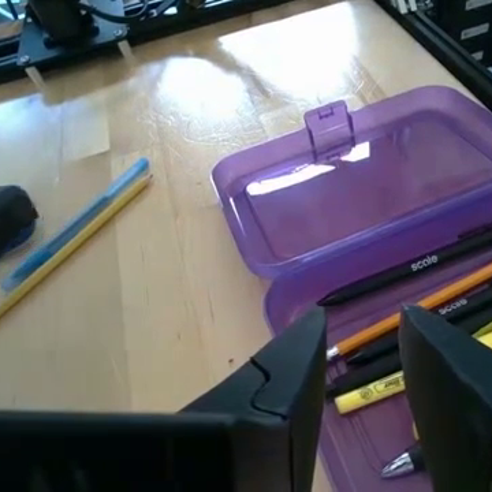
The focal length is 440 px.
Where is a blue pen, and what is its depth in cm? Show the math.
Pixel: (51, 246)
Opposite edges: (2, 288), (148, 162)
Apparent size = √((148 - 2)² + (288 - 162)²) = 193 px
Physical size ≈ 15.2 cm
Distance = focal length × physical size / apparent size = 440 × 15.2 / 193 = 34.7 cm
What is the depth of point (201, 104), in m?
0.449
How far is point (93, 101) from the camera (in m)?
0.474
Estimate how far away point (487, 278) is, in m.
0.282
